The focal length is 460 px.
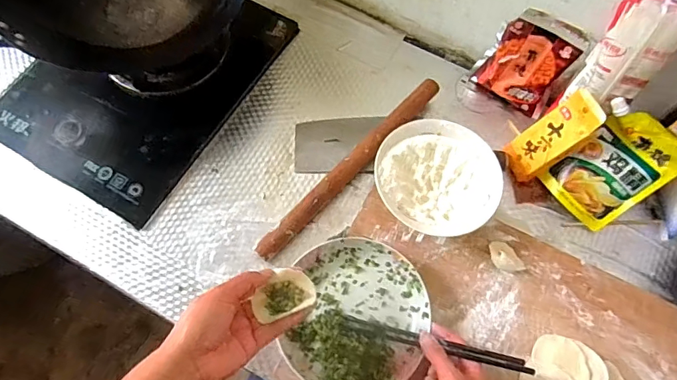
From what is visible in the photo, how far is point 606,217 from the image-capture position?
65.9cm

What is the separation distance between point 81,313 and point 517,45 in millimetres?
1405

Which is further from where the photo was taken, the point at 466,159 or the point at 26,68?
the point at 26,68

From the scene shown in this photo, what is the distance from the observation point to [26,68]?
74.9 cm

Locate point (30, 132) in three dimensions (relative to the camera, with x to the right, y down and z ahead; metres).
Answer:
(-0.474, -0.089, 0.707)

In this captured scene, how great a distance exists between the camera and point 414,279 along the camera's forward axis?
59.4 centimetres

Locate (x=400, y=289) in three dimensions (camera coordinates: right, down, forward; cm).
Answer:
(8.2, 13.1, 60.3)

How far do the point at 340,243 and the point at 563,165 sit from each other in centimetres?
35.1

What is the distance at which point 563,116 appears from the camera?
63.4 cm

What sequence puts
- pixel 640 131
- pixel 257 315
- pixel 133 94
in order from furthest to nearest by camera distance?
1. pixel 133 94
2. pixel 640 131
3. pixel 257 315

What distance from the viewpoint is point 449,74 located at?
2.533ft

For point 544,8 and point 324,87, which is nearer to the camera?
point 544,8

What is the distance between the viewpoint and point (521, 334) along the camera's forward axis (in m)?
0.599

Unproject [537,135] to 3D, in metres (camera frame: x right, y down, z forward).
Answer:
(0.290, -0.080, 0.666)

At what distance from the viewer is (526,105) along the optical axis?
0.741 m

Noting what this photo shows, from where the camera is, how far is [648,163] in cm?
63.3

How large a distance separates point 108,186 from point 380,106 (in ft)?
1.422

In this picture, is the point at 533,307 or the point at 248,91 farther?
the point at 248,91

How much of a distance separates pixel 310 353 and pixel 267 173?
27.3 cm

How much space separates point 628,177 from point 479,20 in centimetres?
31.7

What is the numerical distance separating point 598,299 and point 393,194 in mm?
313

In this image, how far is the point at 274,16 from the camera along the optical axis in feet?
2.635

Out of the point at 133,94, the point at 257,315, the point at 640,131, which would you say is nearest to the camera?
the point at 257,315
